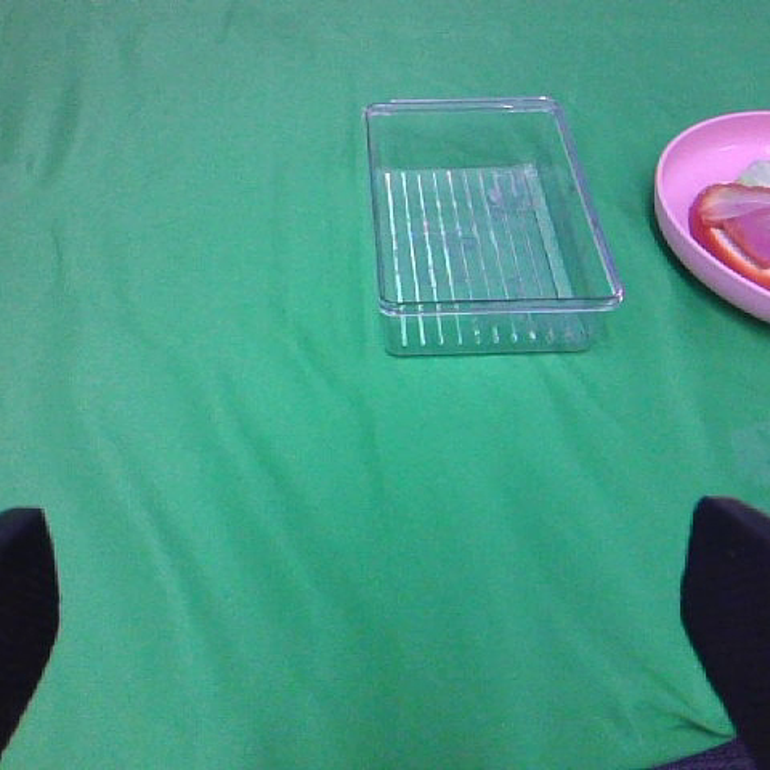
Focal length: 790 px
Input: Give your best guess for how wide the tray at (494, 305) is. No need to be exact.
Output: Edge to edge, the tray at (494, 305) spans 14 centimetres.
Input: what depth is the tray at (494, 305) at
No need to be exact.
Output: The range from the camera to the tray at (494, 305) is 43 centimetres.
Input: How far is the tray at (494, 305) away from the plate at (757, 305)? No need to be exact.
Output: The direct distance between the tray at (494, 305) and the plate at (757, 305) works out to 16 centimetres.
